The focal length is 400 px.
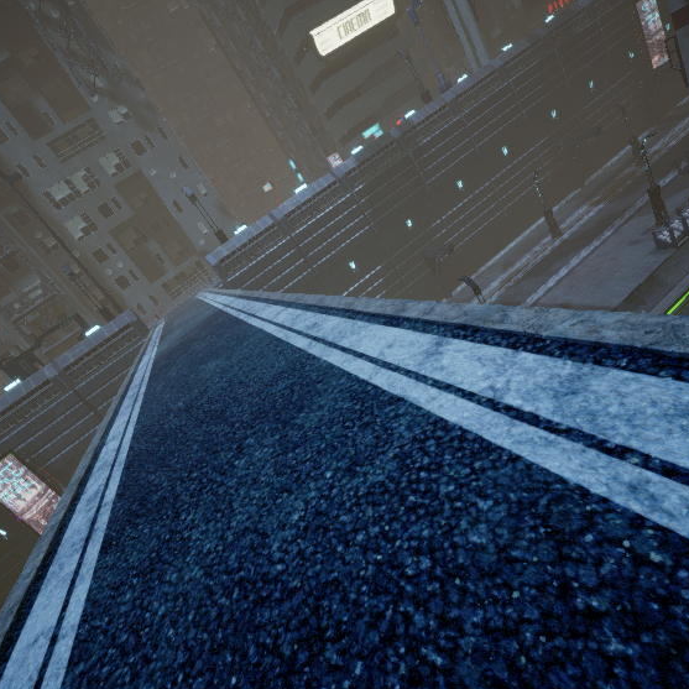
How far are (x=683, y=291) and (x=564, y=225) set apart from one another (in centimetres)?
1528

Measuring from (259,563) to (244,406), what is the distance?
2419 millimetres

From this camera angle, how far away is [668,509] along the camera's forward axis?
4.68 feet

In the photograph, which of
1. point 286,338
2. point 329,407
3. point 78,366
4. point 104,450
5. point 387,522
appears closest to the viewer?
point 387,522

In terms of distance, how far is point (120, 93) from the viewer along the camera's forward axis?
3532cm

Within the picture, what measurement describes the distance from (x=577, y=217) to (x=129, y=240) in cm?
4116

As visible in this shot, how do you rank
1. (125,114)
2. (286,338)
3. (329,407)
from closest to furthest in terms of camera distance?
(329,407), (286,338), (125,114)

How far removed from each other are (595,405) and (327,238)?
97.1 ft

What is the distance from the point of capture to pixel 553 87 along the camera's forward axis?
121 ft

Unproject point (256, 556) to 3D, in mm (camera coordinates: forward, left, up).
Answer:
(2337, 530, -1263)

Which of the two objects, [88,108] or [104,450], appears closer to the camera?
[104,450]

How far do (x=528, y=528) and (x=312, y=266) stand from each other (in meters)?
29.6

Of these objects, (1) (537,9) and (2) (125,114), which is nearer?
(2) (125,114)

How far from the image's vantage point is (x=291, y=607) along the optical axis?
1904 millimetres

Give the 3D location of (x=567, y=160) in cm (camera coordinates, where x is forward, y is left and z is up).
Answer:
(3826, -2076, 1729)

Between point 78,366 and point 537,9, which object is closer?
point 78,366

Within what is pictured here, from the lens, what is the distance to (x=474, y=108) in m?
33.8

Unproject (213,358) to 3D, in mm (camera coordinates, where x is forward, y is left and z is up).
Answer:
(7701, 2608, -269)

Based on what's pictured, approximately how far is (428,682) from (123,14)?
76.9 m

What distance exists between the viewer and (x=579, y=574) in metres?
1.40

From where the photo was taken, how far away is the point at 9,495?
24.1 meters

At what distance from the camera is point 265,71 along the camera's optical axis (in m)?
43.8

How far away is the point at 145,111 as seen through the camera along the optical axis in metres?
36.3
